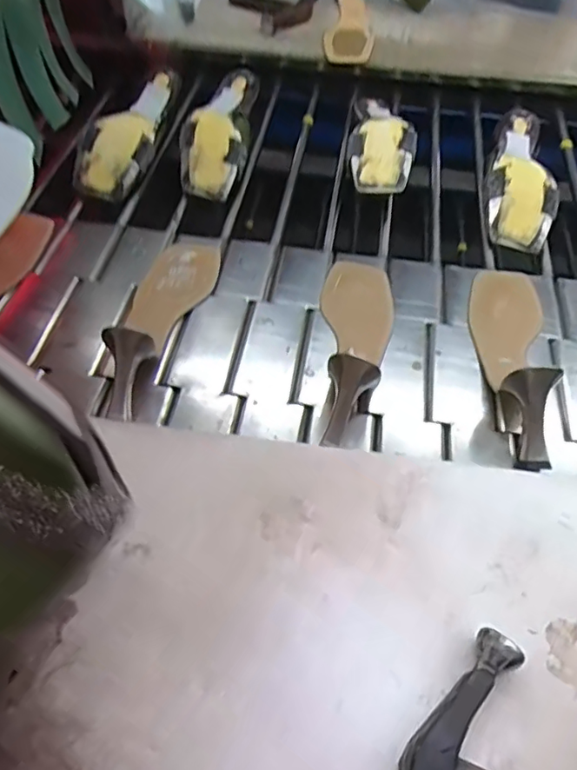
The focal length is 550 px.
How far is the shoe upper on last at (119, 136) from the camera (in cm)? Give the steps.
Opposite edges: (163, 71), (98, 199)
Physical span ~ 18.6 cm
Span in pixels = sqrt((163 - 98)**2 + (199 - 71)**2) = 144 px
Depth = focal length * physical span / span in pixels = 550 * 18.6 / 144 = 71.0 cm
